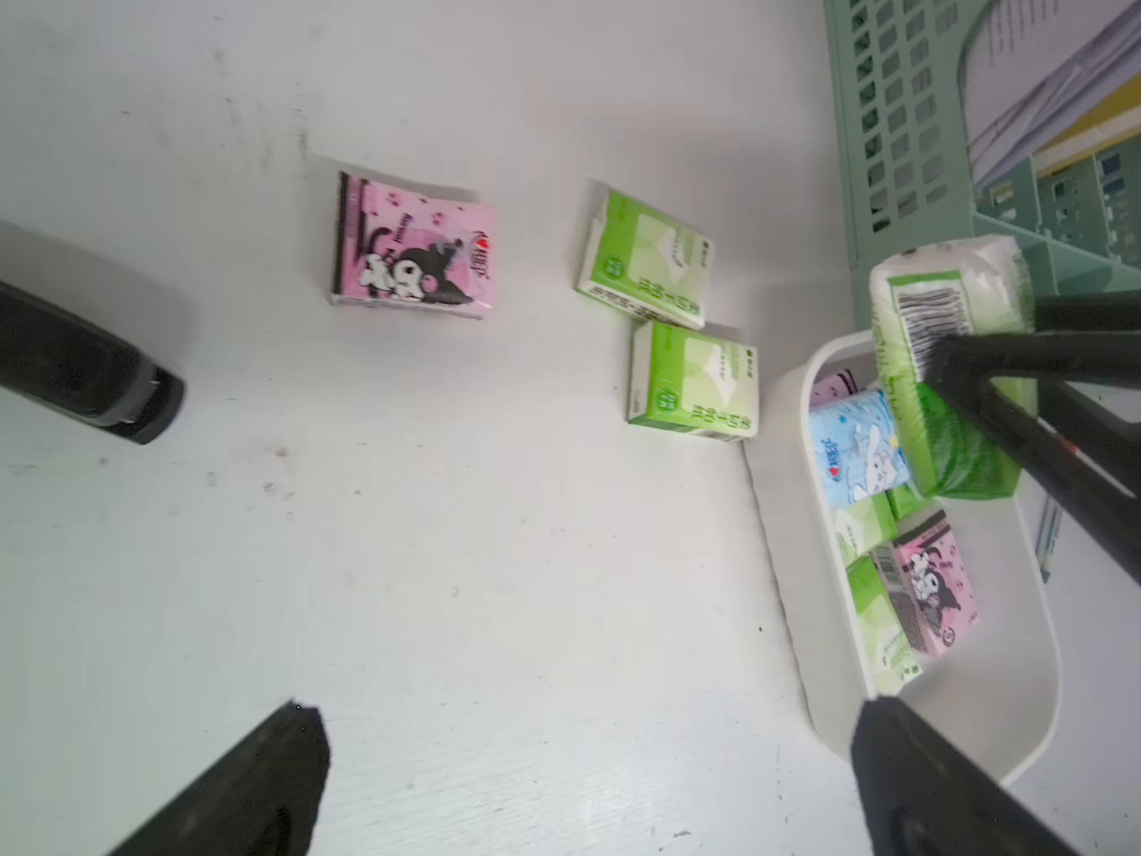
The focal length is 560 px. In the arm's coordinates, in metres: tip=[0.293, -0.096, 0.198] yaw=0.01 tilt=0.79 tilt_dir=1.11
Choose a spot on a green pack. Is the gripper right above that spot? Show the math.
Green pack: pixel (696, 388)
Where the gripper would land: (423, 609)
Offset right in the picture ~ 0.135 m
Offset up in the picture ~ 0.106 m
Picture right, in the arm's axes = (cos(yaw), sin(yaw)) = (cos(0.01), sin(0.01)) = (1.000, 0.010)
Picture up, in the arm's axes = (-sin(yaw), cos(yaw)) = (-0.010, 1.000)
Move = offset right * picture right + offset up * picture up = 0.135 * (1.000, 0.010) + 0.106 * (-0.010, 1.000) = (0.134, 0.107) m
Target = tip + move = (0.293, -0.096) + (0.134, 0.107) = (0.427, 0.011) m
Distance to move = sqrt(0.134**2 + 0.107**2) = 0.171 m
Lined up (within 0.02 m)? 0.171 >= 0.02, so no
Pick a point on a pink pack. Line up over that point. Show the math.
Pink pack: pixel (411, 242)
Where the gripper would land: (423, 609)
Offset right in the picture ~ -0.019 m
Offset up in the picture ~ 0.155 m
Picture right, in the arm's axes = (cos(yaw), sin(yaw)) = (cos(0.01), sin(0.01)) = (1.000, 0.010)
Picture up, in the arm's axes = (-sin(yaw), cos(yaw)) = (-0.010, 1.000)
Move = offset right * picture right + offset up * picture up = -0.019 * (1.000, 0.010) + 0.155 * (-0.010, 1.000) = (-0.021, 0.155) m
Target = tip + move = (0.293, -0.096) + (-0.021, 0.155) = (0.272, 0.059) m
Distance to move = sqrt((-0.021)**2 + 0.155**2) = 0.156 m
Lined up before the move (within 0.02 m)? 0.156 >= 0.02, so no
